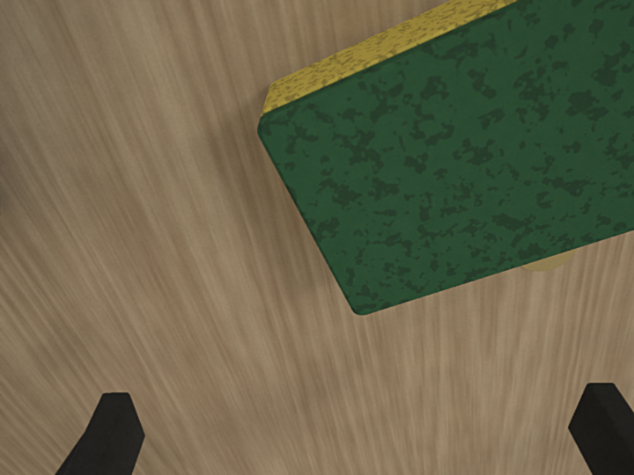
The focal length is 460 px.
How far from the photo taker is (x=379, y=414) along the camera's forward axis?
208 millimetres

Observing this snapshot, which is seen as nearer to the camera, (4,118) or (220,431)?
(4,118)

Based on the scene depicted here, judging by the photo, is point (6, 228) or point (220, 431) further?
point (220, 431)

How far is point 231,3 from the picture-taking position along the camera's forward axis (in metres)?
0.115

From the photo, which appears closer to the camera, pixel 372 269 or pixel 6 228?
pixel 372 269

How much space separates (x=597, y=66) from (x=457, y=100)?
28mm

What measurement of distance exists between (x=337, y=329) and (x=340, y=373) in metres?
0.026

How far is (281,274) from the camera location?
16.3cm

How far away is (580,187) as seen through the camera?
0.107 metres

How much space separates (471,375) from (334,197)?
0.124m

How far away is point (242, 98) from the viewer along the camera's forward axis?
0.128 m

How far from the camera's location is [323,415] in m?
0.208

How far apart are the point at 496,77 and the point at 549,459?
8.36 inches

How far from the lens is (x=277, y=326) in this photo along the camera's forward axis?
0.177m

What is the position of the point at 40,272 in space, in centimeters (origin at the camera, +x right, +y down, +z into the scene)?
(-9.8, 1.2, 16.2)

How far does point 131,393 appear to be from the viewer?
7.86 inches

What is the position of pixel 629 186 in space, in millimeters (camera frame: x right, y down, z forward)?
(73, -12, 107)
